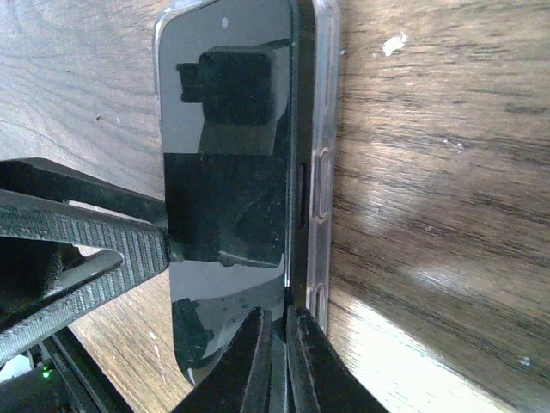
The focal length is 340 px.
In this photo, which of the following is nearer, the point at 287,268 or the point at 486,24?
the point at 486,24

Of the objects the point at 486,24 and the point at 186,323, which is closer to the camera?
the point at 486,24

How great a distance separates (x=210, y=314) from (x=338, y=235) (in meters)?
0.057

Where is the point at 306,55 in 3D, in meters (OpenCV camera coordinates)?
(0.008, -0.038, 0.083)

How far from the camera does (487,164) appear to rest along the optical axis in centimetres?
7.5

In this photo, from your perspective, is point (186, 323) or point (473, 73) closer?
point (473, 73)

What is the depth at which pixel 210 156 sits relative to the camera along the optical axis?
0.111 m

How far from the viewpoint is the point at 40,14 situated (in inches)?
8.89

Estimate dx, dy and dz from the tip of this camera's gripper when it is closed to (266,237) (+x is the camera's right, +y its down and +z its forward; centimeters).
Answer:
(-0.3, -2.5, 0.3)

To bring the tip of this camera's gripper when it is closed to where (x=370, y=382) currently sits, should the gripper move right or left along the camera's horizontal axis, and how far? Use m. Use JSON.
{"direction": "right", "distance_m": 0.030}

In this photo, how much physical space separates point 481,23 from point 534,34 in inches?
0.40

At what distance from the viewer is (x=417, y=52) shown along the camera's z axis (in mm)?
80

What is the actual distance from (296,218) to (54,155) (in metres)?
0.249

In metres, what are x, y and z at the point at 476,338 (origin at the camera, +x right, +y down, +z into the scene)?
(0.051, 0.033, 0.084)

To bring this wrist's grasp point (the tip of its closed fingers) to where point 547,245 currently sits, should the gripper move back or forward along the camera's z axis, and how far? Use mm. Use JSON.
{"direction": "back", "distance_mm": 24}

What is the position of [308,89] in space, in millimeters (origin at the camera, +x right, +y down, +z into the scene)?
(9, -30, 85)

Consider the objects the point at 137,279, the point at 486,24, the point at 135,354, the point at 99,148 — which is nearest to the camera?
the point at 486,24

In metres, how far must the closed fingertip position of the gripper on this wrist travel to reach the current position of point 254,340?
0.024

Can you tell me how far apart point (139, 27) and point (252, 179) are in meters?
0.108

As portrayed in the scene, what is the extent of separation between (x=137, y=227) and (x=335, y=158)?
7.0 cm

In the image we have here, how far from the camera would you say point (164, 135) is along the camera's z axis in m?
0.128

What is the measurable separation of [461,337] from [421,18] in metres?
0.080

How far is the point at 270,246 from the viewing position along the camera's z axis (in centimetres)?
9.8

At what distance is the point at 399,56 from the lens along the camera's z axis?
8.3 centimetres

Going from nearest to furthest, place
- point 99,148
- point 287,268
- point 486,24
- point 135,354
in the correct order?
point 486,24 → point 287,268 → point 99,148 → point 135,354

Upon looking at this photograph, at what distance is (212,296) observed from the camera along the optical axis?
0.122m

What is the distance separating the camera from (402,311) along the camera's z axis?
9.5cm
